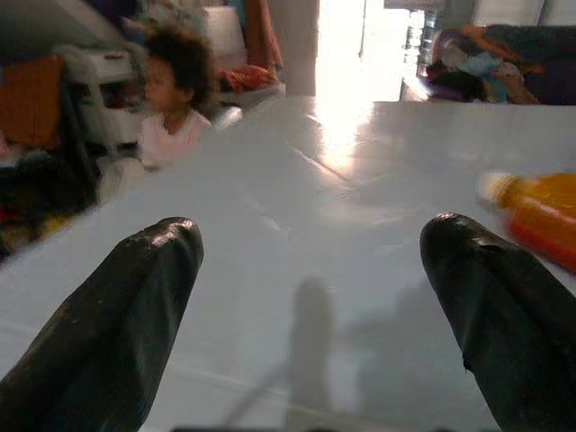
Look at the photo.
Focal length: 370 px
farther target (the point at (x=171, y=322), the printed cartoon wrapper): no printed cartoon wrapper in this image
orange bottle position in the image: (x=539, y=211)
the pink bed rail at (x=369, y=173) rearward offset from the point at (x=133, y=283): not found
